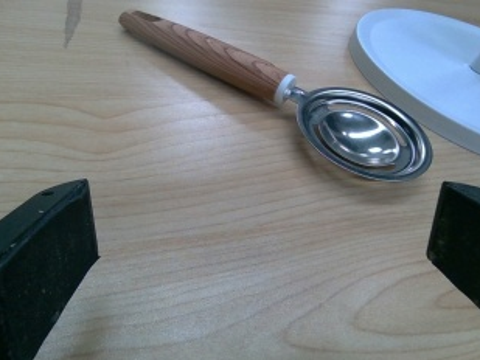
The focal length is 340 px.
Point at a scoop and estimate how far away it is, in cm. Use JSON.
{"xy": [361, 131], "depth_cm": 17.7}
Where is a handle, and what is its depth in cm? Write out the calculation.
Position in the image: (216, 58)
Opposite edges: (198, 67), (212, 37)
Apparent size = sqrt((212 - 198)**2 + (67 - 37)**2) = 33 px
Actual size ~ 1.9 cm
Distance = focal length * actual size / apparent size = 340 * 1.9 / 33 = 19.6 cm
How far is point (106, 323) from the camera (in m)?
0.10
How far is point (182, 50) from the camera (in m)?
0.20
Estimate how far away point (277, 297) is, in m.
0.12
